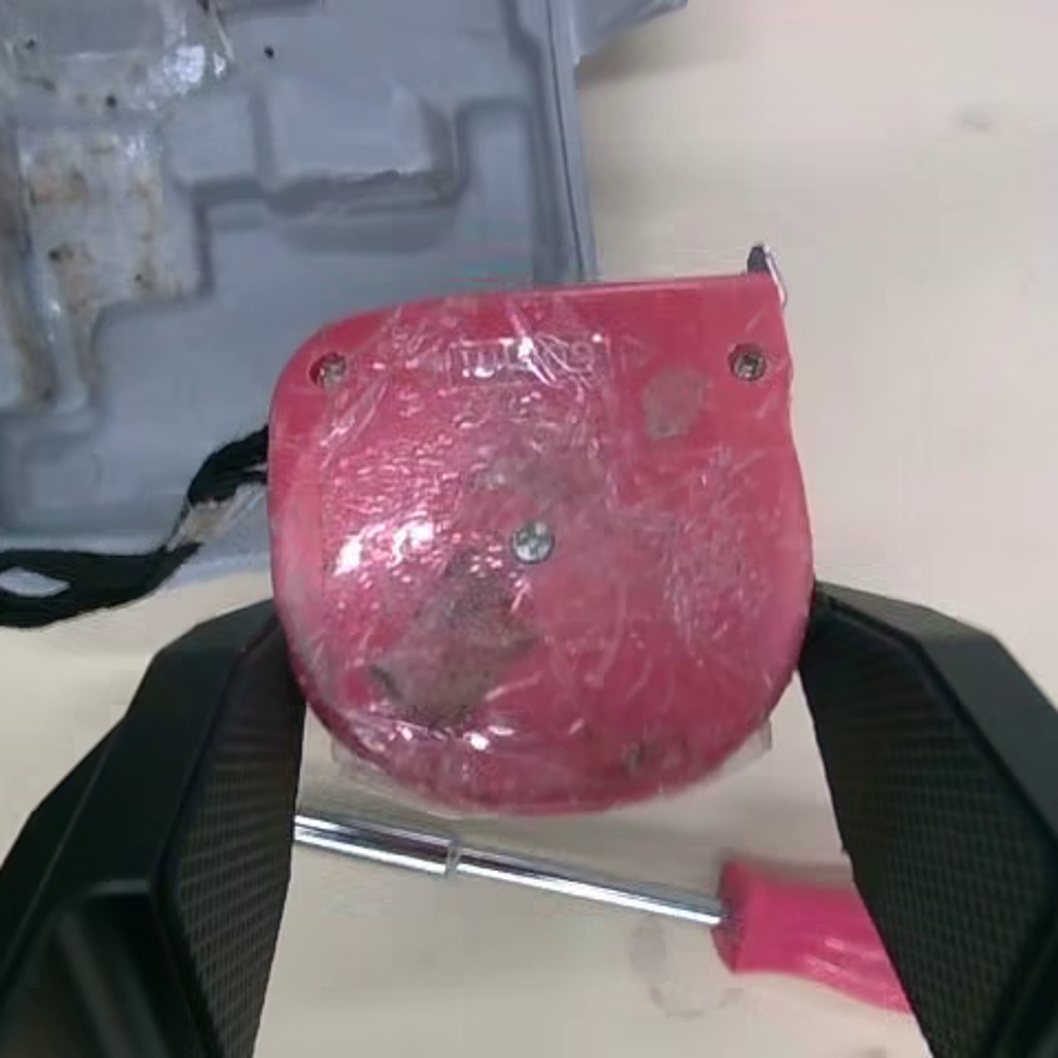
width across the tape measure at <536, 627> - 6 centimetres
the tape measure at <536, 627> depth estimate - 9 centimetres
